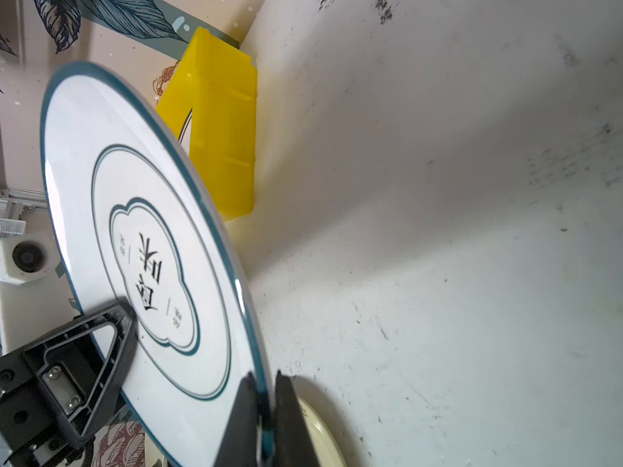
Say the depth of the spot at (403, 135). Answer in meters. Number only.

0.245

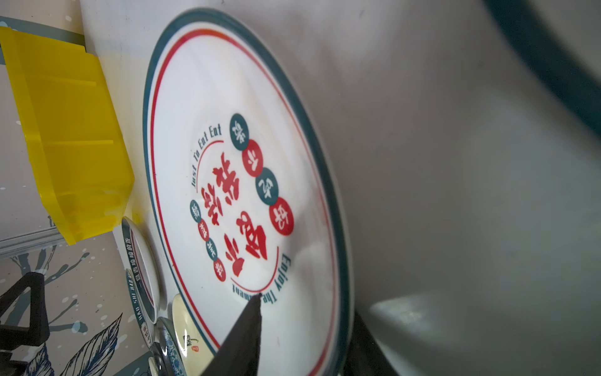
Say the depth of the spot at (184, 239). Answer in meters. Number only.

0.196

